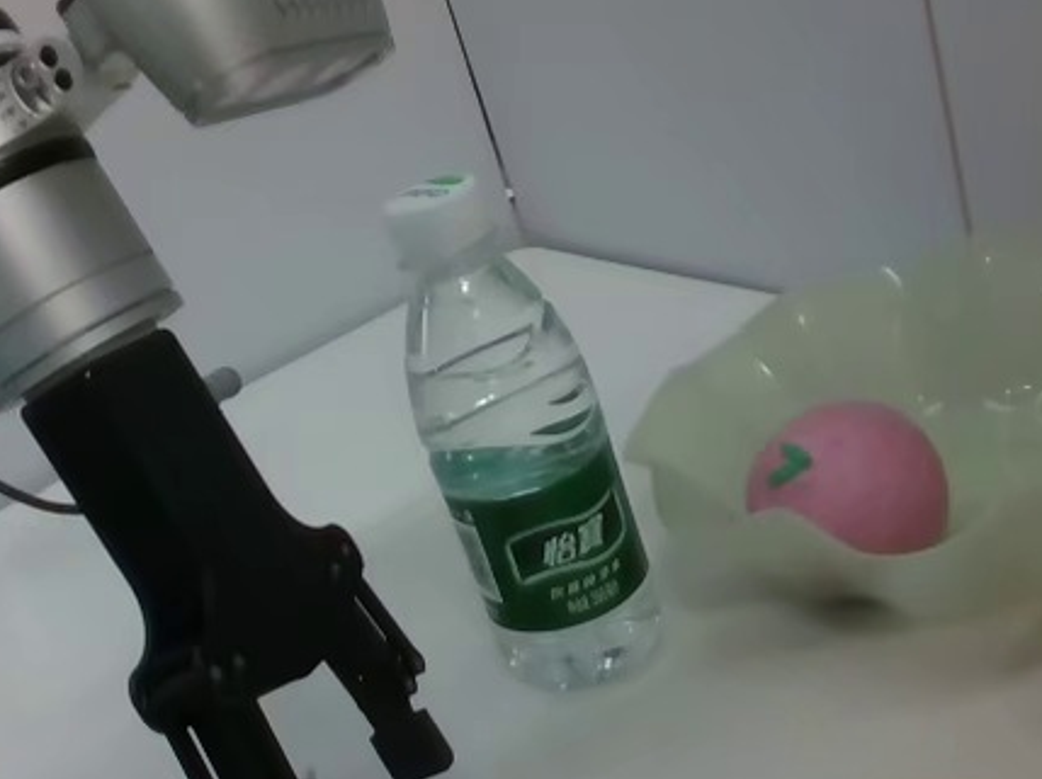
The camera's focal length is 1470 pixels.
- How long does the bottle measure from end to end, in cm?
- 18 centimeters
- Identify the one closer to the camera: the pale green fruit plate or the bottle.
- the bottle
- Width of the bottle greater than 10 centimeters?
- no
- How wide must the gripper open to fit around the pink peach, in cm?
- 6 centimeters
